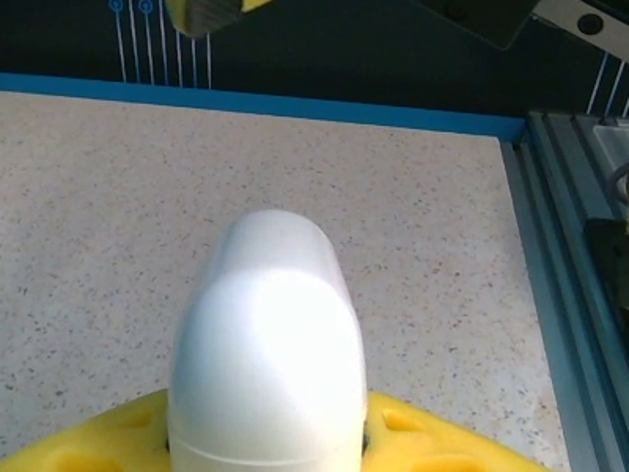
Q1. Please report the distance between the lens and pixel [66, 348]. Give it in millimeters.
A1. Approximately 383 mm.

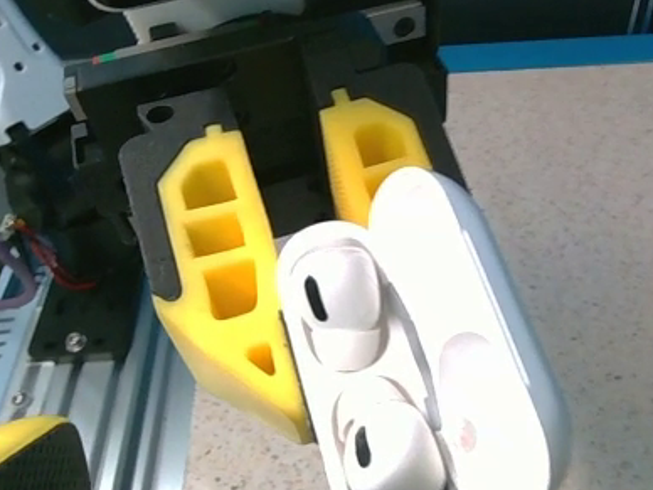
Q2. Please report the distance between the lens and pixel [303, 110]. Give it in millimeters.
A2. Approximately 171 mm.

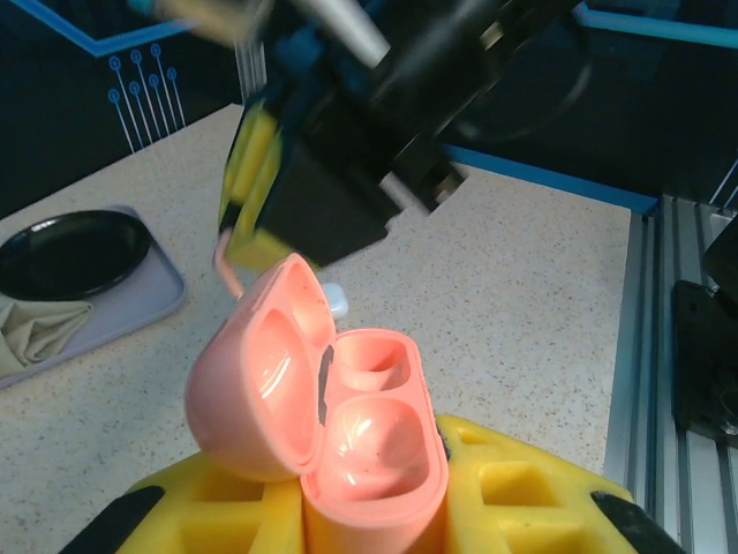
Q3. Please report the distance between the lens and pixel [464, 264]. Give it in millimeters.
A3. Approximately 518 mm.

